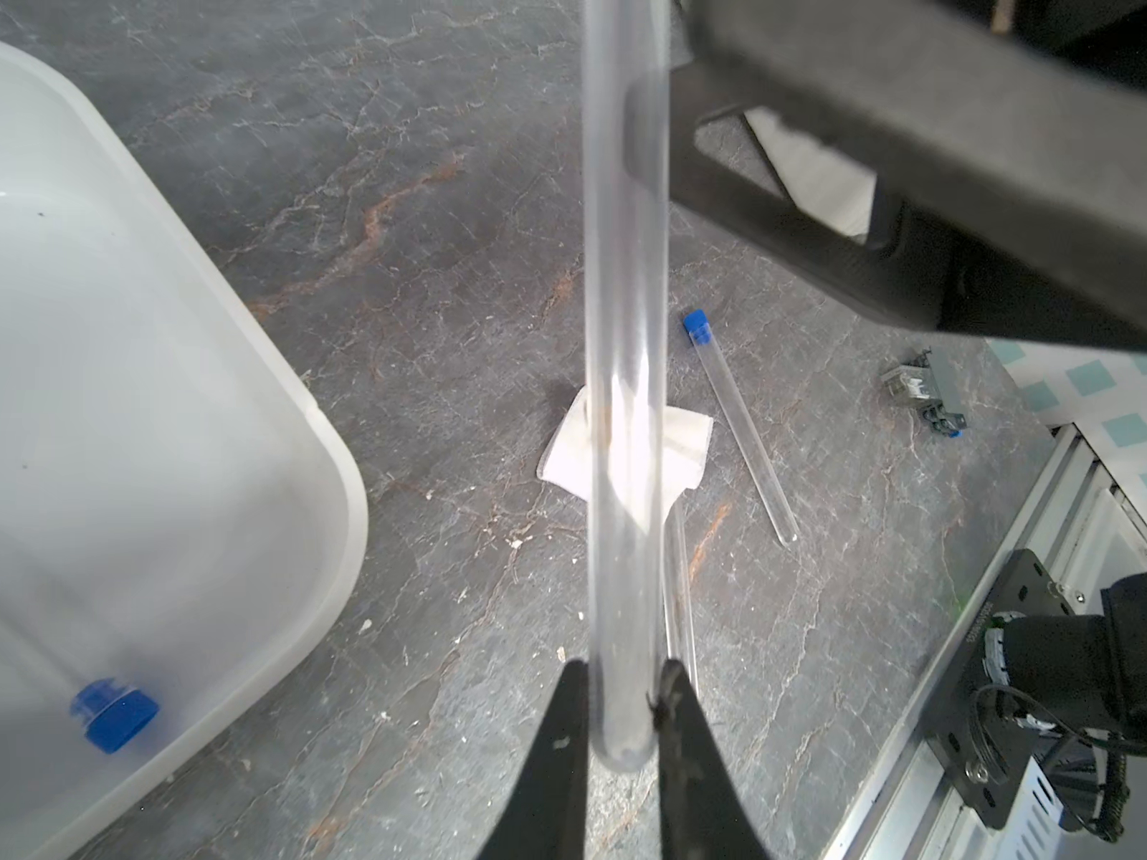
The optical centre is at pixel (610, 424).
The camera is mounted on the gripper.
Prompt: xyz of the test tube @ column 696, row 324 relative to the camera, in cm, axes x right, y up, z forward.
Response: (5.4, 6.1, 33.3)

